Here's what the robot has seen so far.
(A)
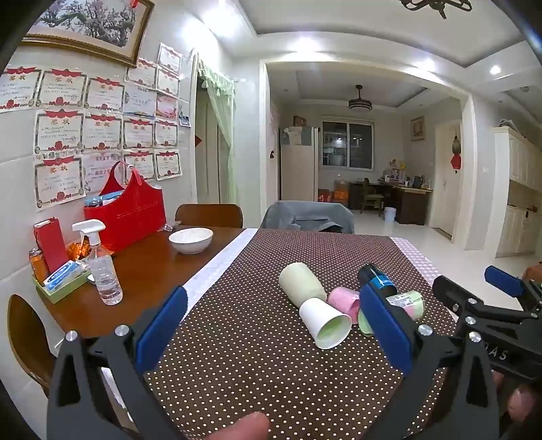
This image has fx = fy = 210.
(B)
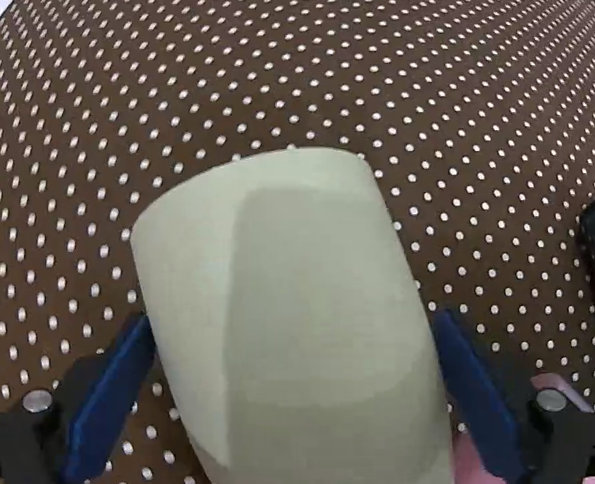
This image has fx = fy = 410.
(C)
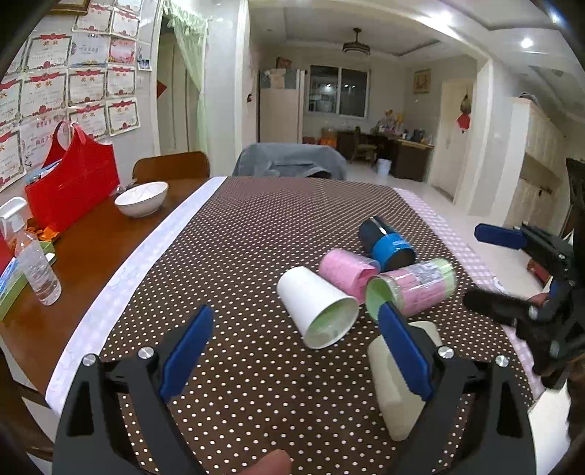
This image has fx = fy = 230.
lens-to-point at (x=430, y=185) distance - 3531 mm
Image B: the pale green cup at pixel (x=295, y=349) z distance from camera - 84 mm
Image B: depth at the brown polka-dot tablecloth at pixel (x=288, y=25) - 206 mm
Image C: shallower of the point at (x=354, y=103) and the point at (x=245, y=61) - The point at (x=245, y=61)
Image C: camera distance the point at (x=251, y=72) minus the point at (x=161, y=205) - 1717 mm
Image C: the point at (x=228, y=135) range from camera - 2100 mm
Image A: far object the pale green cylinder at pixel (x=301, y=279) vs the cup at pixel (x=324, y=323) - The pale green cylinder
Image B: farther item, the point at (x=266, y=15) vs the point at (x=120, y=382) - The point at (x=266, y=15)
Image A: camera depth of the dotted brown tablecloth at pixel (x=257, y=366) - 276 mm
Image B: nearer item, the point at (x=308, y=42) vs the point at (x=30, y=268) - The point at (x=30, y=268)
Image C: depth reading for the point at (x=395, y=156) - 3547 mm
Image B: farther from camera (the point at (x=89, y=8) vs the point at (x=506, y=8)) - The point at (x=506, y=8)
